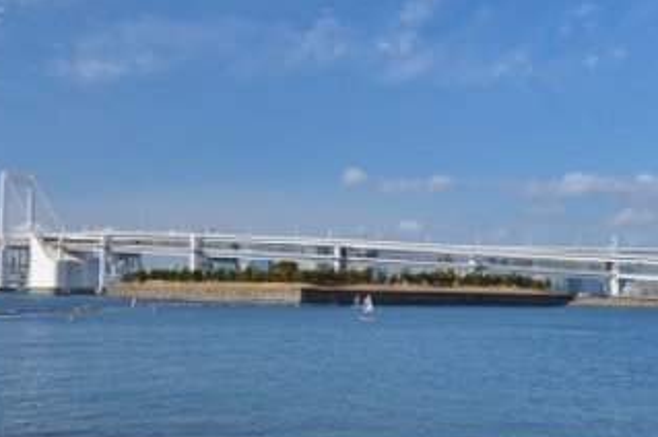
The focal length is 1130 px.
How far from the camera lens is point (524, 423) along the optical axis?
16.0m

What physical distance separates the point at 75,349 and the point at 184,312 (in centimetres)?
3684

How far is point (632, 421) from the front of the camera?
1637 cm

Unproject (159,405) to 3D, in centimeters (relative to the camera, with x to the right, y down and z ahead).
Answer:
(-263, 293, 1788)

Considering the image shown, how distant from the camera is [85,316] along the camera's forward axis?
58.7m

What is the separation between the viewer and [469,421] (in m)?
16.3

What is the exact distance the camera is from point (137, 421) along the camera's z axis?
15800 mm

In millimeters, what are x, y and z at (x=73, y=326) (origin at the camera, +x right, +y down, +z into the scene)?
(-10231, 4373, 46307)

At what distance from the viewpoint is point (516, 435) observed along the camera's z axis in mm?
14711

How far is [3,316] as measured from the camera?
56469 mm

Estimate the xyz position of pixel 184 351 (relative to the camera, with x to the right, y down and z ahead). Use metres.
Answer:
(-3.93, 3.66, 31.29)

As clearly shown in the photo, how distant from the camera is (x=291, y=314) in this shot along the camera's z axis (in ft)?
226

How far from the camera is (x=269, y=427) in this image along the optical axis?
15.2 metres

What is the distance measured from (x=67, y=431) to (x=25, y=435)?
0.63 metres
